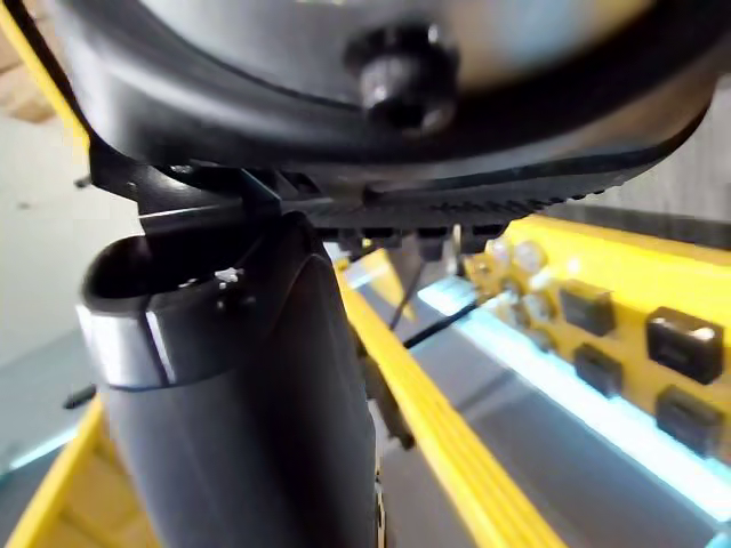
**Question:** Say how far point (170, 191) is from point (520, 120). (Unit: centimetres) Don't use digits.
**Answer:** six centimetres

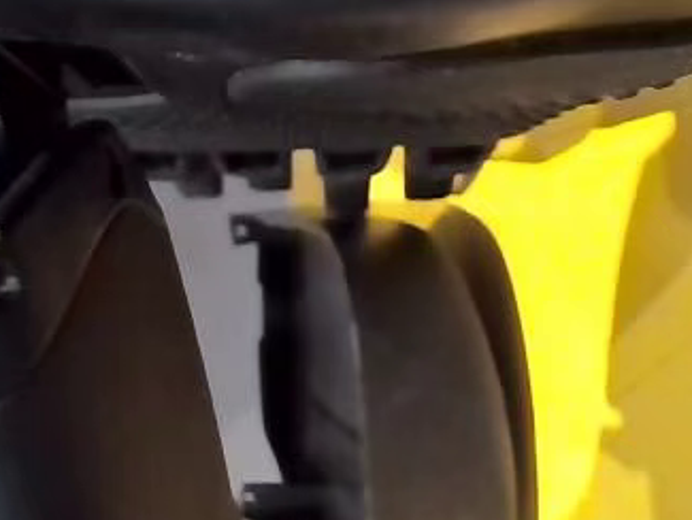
**Question:** Say how far point (124, 54) is from point (688, 65). (Unit: centimetres) Don't use digits.
**Answer:** six centimetres

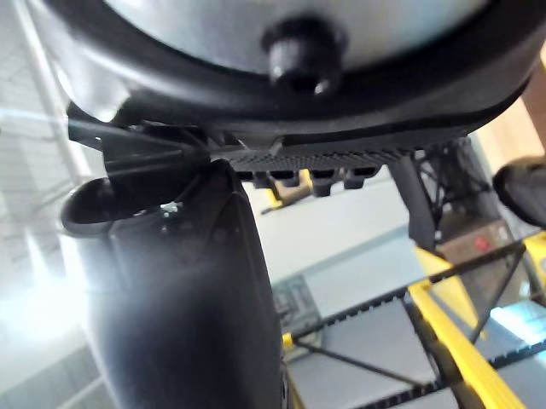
**Question:** Say how far point (263, 141) is from point (86, 249). (Unit: centimetres) Don't use digits.
**Answer:** five centimetres

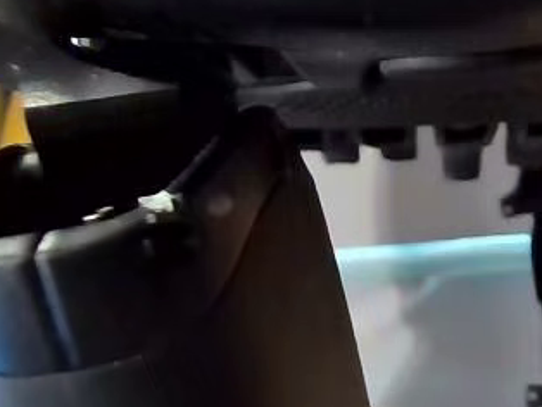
**Question:** Say how far point (306, 302) is from point (26, 92). (Unit: centimetres) Don't use digits.
**Answer:** five centimetres

